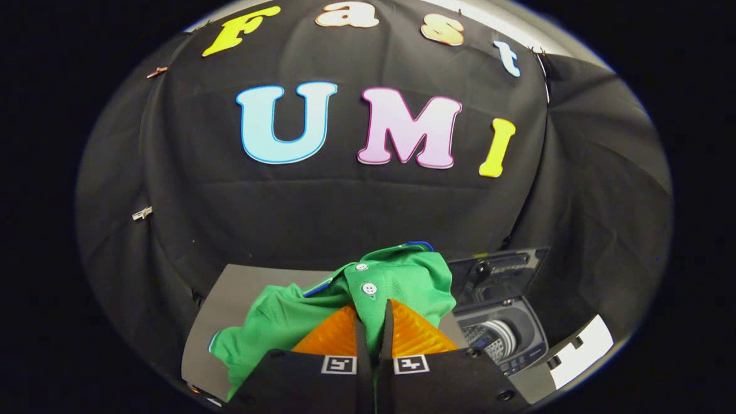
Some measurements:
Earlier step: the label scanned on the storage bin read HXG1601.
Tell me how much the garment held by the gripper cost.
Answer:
I can't tell what the garment cost from the photo.
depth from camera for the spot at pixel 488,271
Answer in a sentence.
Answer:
The camera is 38.7 centimetres from the spot at pixel 488,271.
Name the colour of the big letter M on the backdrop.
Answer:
The letter M is light purple-pink.
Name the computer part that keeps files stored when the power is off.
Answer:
A storage drive, such as an SSD
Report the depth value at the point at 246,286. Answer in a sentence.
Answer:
The point at 246,286 sits about 29.9 centimetres away.
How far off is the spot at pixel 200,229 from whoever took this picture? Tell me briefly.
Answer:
Roughly 65.7 centimetres from the viewpoint.
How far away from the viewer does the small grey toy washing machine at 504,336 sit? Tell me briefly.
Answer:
Estimated at 41.3 centimetres.
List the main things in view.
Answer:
Green shirt, gripper, colourful letters, black curtain, grey machine with a round opening
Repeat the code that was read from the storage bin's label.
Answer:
The storage bin's label read HXG1601.
